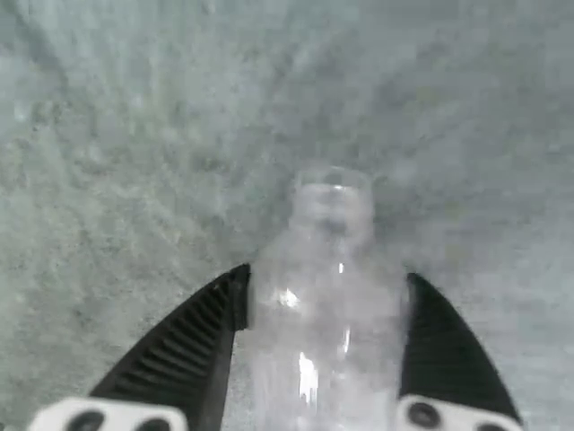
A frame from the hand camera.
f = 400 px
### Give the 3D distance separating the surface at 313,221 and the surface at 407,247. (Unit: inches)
1.3in

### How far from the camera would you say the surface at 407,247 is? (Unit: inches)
4.9in

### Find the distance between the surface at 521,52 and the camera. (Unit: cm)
10.1cm

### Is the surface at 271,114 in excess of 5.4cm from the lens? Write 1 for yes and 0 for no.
1

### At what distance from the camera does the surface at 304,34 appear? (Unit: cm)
10.1cm

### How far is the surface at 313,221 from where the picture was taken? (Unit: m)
0.115m

